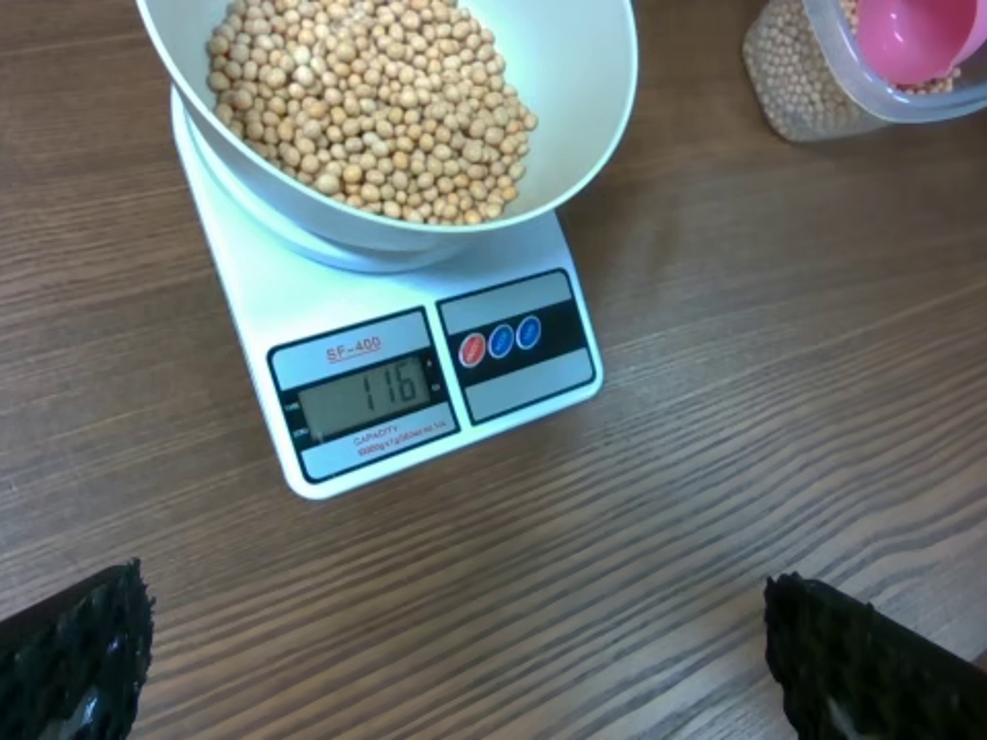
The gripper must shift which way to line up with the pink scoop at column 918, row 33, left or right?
Right, I think.

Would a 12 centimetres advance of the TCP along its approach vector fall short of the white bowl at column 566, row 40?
Yes.

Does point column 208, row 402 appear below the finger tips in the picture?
No.

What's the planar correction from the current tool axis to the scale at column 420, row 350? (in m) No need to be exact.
The alignment correction needed for the scale at column 420, row 350 in the gripper frame is 0.02 metres left and 0.04 metres down.

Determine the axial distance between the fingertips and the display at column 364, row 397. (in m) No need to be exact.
That'd be 0.17 metres.

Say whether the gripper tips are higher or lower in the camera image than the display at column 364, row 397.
In the camera image, the gripper tips appear lower than the display at column 364, row 397.

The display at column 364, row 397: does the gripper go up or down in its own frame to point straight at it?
To aim directly at the display at column 364, row 397, the end effector must shift, in its own frame, down.

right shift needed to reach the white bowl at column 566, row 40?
Yes.

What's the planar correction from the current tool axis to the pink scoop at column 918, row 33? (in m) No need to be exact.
Aligning the claw with the pink scoop at column 918, row 33 in the tool frame takes 0.23 metres right and 0.08 metres up.

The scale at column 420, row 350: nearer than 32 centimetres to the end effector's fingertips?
Yes.

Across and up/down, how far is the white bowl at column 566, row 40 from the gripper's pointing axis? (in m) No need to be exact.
Move the gripper 0.04 metres right and 0.07 metres up.

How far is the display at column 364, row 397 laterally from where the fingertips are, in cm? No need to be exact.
Roughly 4 centimetres left for the display at column 364, row 397.

